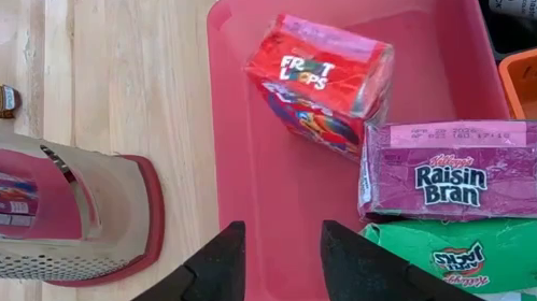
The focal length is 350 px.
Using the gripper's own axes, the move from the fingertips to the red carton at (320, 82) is 3 centimetres to the right, 4 centimetres up and 10 centimetres forward.
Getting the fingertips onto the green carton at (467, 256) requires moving 8 centimetres to the right, 3 centimetres down and 3 centimetres forward.
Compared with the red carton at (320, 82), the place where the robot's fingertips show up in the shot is lower.
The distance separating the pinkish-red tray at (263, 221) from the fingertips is 19 centimetres.
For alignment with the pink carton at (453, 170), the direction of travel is right.
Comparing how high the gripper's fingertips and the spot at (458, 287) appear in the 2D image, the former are higher.
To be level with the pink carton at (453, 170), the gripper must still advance 5 centimetres.
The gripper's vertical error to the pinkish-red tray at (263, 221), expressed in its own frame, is 9 centimetres down.
